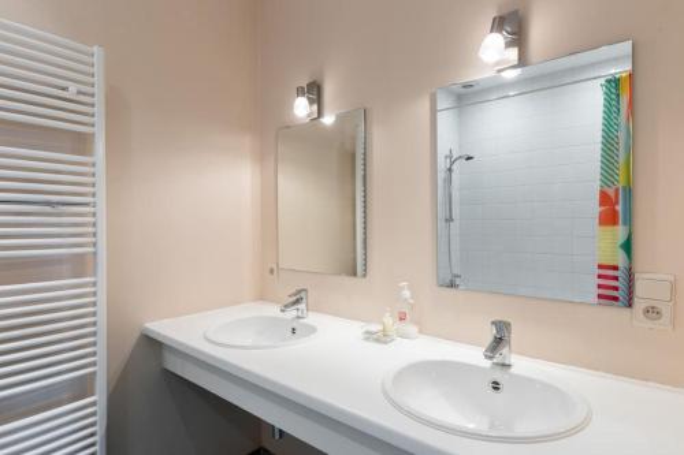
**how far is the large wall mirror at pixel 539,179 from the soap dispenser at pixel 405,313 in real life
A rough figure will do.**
about 2 ft

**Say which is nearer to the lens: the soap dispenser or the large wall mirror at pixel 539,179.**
the large wall mirror

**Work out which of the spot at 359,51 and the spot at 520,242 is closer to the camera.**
the spot at 520,242

